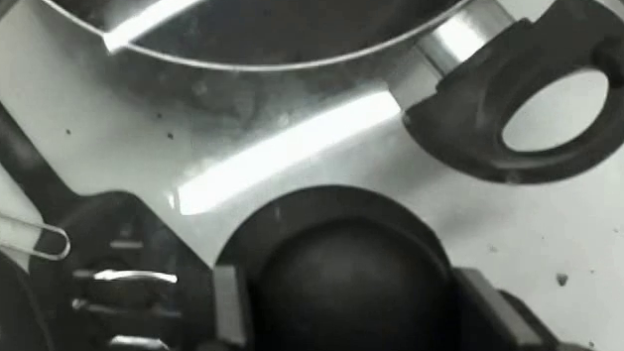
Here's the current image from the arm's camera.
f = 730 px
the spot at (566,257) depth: 380 mm
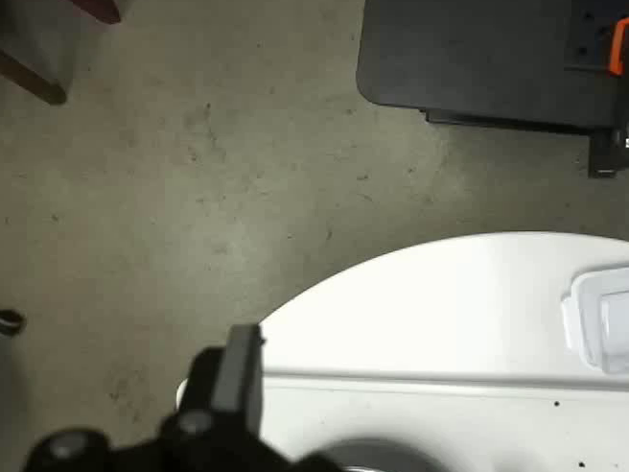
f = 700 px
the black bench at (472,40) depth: 561 mm
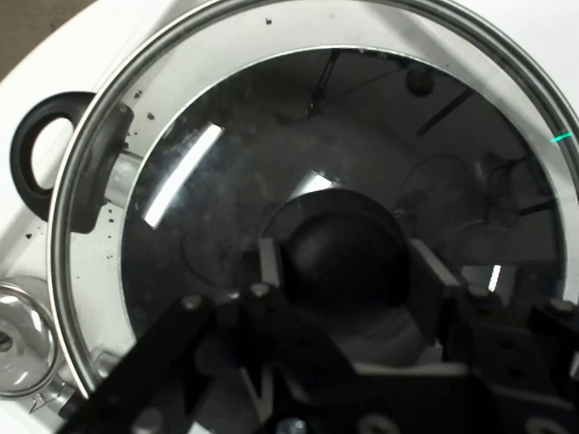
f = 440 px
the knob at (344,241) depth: 157 mm
